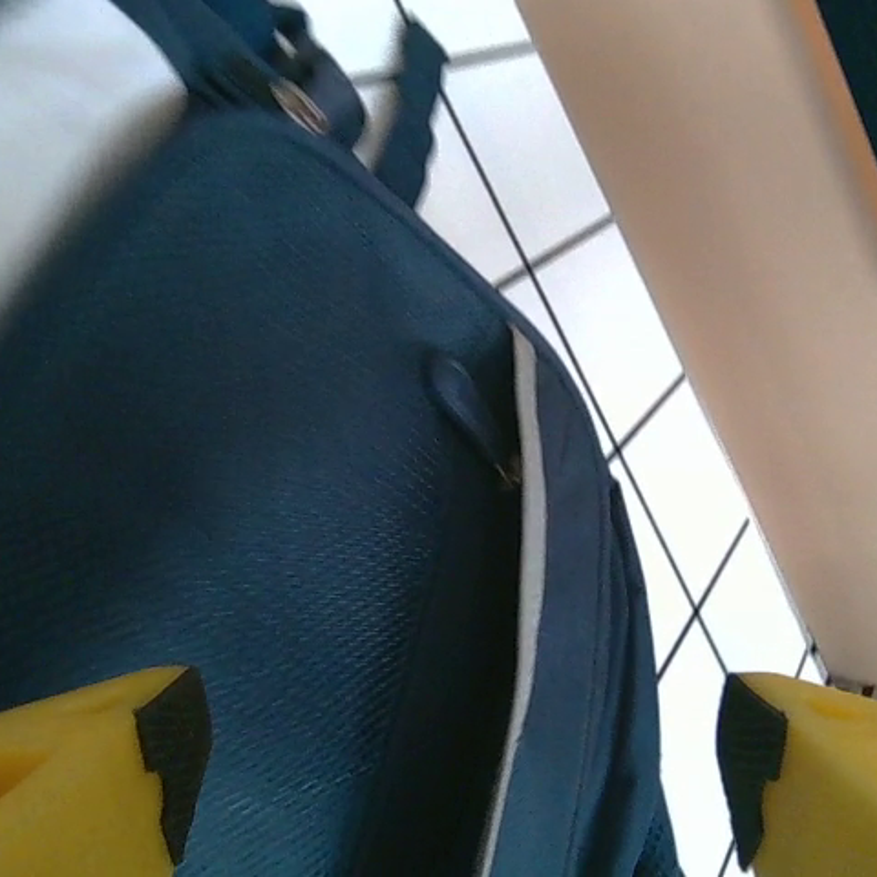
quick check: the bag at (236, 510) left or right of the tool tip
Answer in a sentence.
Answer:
Relative to the end effector, the bag at (236, 510) falls on the left.
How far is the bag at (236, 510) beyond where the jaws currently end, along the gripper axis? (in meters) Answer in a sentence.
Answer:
In the gripper's forward direction, the gap from the tips to the bag at (236, 510) measures 0.041 metres.
